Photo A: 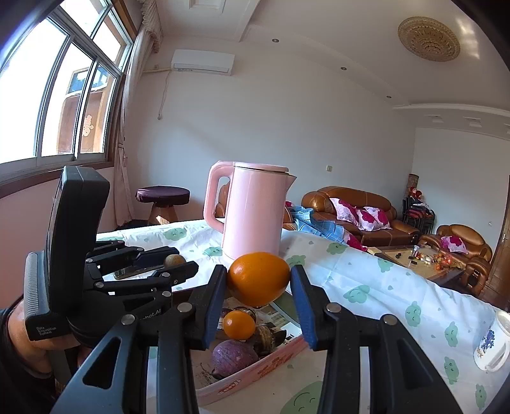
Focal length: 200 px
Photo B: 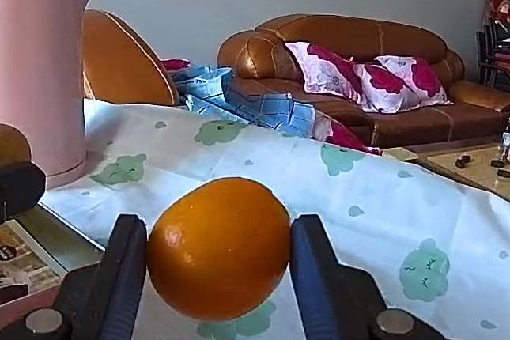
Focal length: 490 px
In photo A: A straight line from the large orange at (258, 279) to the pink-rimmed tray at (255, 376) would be 15 centimetres long.
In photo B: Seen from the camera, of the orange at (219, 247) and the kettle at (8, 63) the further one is the kettle.
